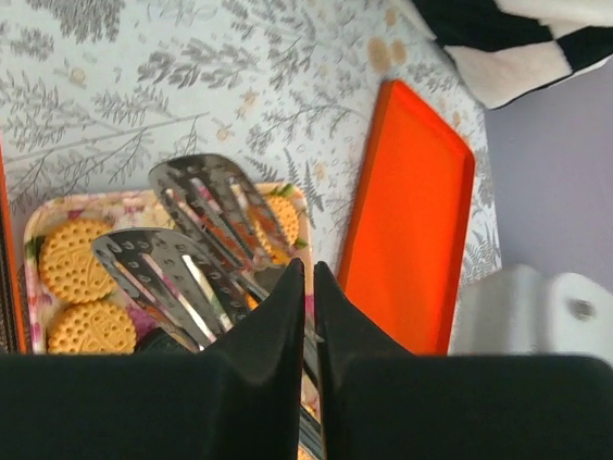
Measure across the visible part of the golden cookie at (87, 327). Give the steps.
Real size: about 4.5 cm
Opposite edges: (52, 327), (134, 327)
Size in pixels = 134 - 52 = 82 px
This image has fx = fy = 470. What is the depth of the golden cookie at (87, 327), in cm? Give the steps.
Distance from the camera = focal length * real size / size in pixels = 470 * 4.5 / 82 = 25.8 cm
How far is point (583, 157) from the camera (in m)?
0.672
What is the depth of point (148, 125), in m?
0.315
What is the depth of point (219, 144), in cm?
35.5
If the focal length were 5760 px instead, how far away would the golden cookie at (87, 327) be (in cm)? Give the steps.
Distance from the camera = focal length * real size / size in pixels = 5760 * 4.5 / 82 = 316.1 cm
